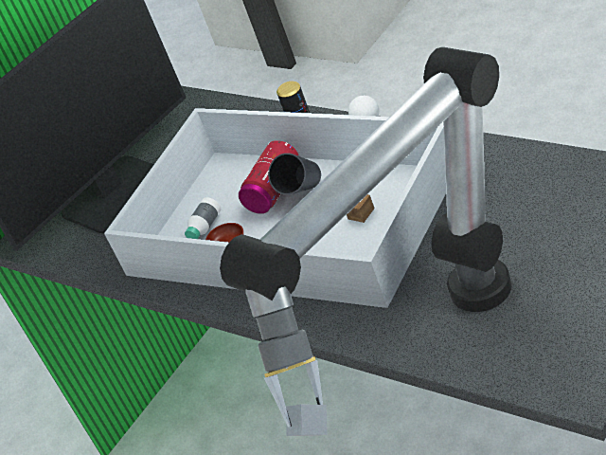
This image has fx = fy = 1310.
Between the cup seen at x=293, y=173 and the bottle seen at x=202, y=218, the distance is 0.21 metres.
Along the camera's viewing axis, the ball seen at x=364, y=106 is 2.79 metres out.
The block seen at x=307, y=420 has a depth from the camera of 2.00 metres.
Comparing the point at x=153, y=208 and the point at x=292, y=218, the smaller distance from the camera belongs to the point at x=292, y=218.
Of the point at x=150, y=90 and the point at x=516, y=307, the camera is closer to the point at x=516, y=307.
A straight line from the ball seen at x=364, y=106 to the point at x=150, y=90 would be 0.49 metres long.
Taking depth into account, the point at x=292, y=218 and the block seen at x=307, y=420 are 0.31 metres apart.
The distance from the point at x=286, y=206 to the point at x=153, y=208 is 0.28 metres.
